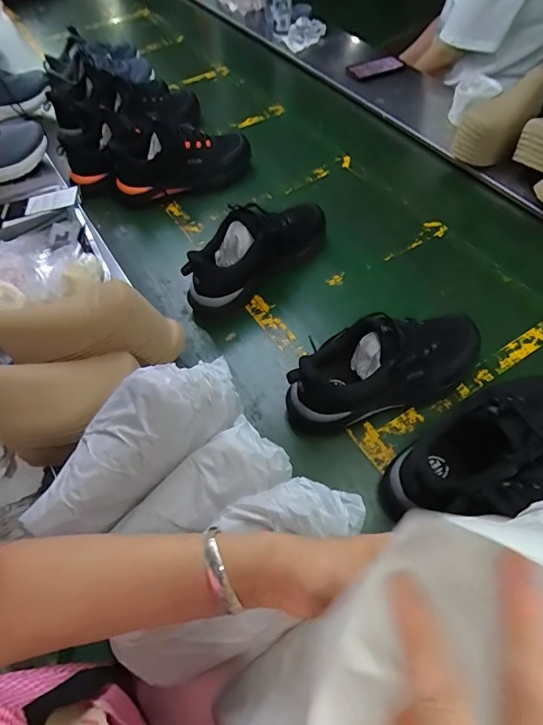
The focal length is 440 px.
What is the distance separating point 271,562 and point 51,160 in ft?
3.63

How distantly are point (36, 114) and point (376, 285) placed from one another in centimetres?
116.0

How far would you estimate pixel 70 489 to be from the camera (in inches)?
17.52

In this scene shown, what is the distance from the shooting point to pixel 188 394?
19.59 inches

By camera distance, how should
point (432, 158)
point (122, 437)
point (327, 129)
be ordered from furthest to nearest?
point (327, 129) > point (432, 158) > point (122, 437)

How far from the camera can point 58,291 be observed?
76.3cm

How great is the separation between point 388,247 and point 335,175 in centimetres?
26.0

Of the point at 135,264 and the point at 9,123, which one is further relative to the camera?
the point at 9,123

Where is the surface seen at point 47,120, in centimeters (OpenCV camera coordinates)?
(-66.7, -72.2, 129.9)

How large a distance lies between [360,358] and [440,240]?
0.38 meters

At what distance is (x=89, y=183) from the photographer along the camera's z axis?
1032 millimetres

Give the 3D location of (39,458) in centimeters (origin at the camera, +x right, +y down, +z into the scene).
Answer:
(-32.3, 13.4, 60.8)

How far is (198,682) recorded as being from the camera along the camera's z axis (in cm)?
52.2

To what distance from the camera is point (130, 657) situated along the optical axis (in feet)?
1.25

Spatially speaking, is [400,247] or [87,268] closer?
[87,268]

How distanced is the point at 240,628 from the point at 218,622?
0.02 m

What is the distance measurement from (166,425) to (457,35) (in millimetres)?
1270

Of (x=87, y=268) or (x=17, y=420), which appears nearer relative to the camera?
(x=17, y=420)

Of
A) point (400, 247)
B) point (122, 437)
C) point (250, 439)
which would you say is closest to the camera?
point (122, 437)

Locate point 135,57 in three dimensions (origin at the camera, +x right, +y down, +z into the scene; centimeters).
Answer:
(-38.6, -86.2, 123.3)

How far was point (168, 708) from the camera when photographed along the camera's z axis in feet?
1.67

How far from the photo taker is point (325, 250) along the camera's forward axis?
855 mm

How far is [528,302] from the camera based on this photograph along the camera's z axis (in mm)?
779
